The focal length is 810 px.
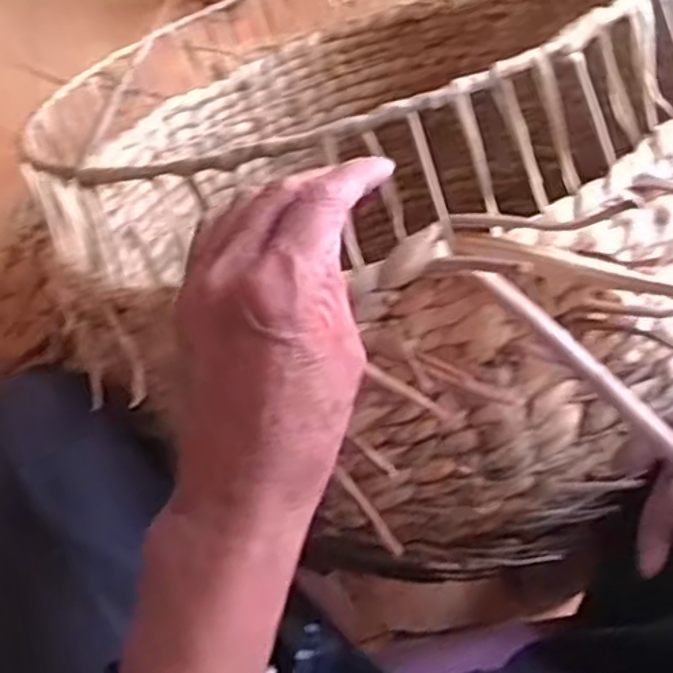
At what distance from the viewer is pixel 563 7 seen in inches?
29.18

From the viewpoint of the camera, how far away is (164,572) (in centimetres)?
32.8

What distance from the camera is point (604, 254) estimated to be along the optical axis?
1.401 ft

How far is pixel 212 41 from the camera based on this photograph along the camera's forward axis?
0.790 meters

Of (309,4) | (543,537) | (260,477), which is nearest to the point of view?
(260,477)

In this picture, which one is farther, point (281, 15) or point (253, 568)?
point (281, 15)

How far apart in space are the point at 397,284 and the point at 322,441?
0.403 feet

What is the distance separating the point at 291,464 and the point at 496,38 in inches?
24.92

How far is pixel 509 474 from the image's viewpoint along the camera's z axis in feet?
1.569

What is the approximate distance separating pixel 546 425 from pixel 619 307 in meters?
0.080

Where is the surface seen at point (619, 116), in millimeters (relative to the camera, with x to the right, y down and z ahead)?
(163, -127, 441)

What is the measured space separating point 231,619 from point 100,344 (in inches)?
8.68

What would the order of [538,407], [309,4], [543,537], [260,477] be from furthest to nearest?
1. [309,4]
2. [543,537]
3. [538,407]
4. [260,477]

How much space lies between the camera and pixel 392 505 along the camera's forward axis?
1.627 ft

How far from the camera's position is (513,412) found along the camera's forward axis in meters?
0.462

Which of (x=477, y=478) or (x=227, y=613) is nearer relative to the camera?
(x=227, y=613)

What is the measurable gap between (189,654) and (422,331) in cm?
19.1

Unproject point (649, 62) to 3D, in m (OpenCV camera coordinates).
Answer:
(0.185, -0.162, 0.448)

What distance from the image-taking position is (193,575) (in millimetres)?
322

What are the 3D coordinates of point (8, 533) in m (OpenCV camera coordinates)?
(-0.173, 0.102, 0.464)

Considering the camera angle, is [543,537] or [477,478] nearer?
[477,478]

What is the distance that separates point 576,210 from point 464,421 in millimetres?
134

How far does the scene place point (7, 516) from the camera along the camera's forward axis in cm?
46.4
